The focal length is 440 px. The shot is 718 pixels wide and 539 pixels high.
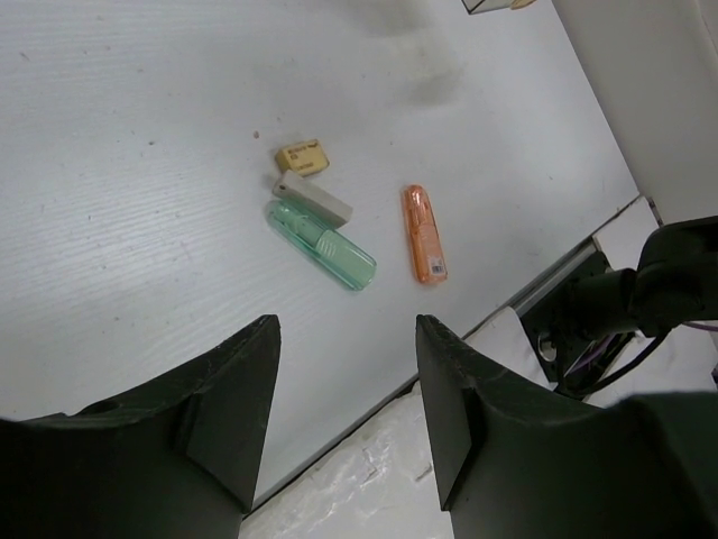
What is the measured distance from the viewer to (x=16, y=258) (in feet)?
0.699

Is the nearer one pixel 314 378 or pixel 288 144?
pixel 314 378

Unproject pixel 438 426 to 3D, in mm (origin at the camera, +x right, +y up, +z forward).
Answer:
(19, -37, 107)

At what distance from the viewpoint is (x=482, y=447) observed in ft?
0.223

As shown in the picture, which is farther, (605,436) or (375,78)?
(375,78)

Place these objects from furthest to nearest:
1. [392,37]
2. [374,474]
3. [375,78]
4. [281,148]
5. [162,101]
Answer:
[392,37] > [375,78] > [281,148] > [374,474] > [162,101]

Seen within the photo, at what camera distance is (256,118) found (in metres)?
0.309

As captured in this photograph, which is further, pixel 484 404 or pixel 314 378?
pixel 314 378

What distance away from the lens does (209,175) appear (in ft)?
0.917

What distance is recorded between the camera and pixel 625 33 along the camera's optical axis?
0.607m

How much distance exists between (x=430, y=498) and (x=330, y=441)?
0.093m

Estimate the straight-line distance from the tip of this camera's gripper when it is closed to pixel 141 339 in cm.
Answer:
14.3

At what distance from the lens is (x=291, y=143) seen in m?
0.321

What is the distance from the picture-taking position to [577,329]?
450 mm

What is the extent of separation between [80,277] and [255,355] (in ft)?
0.528

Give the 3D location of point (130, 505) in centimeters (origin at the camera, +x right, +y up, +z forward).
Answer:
(-3.2, -3.2, 6.0)

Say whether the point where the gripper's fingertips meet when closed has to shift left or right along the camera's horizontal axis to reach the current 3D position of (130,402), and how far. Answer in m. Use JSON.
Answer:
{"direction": "left", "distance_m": 0.035}

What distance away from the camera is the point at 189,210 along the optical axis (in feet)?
0.875

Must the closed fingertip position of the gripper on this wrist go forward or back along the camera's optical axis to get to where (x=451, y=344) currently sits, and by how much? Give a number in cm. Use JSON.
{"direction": "back", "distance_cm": 3.9}

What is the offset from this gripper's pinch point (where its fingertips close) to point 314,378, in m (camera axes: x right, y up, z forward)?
(-0.025, -0.051, 0.138)

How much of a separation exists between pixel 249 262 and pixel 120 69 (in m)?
0.140

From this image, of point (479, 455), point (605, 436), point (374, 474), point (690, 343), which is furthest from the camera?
point (690, 343)

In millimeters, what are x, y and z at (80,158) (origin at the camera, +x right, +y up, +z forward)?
(-155, 64, 239)

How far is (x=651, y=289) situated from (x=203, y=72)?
0.392 meters

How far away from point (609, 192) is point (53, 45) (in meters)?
0.627

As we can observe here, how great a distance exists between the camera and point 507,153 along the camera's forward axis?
479 millimetres

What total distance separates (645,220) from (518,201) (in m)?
0.299
